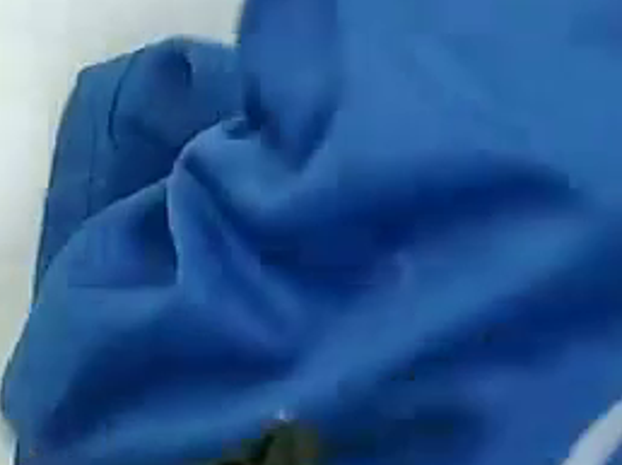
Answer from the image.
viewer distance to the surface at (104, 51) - 10 inches
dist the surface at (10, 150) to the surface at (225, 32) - 2 inches
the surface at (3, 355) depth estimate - 10 inches
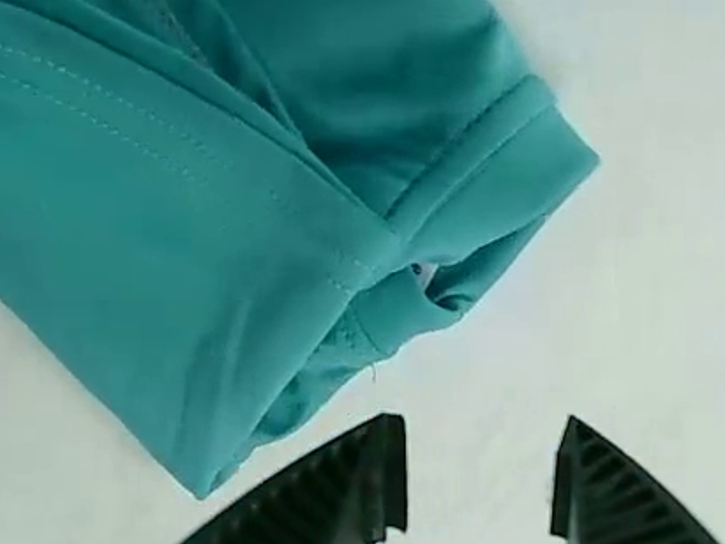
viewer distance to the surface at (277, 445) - 8 inches
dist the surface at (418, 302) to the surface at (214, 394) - 2 inches
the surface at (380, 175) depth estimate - 7 inches
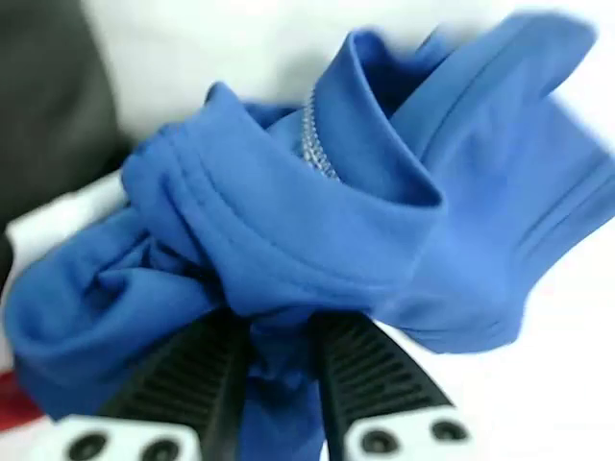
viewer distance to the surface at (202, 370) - 4 inches
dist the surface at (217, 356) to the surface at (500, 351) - 6 inches
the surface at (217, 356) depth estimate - 4 inches
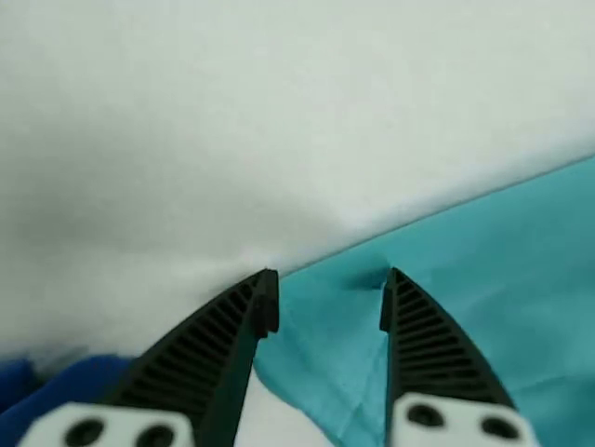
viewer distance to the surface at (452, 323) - 4 inches
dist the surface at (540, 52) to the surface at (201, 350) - 4 inches
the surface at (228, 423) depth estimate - 4 inches
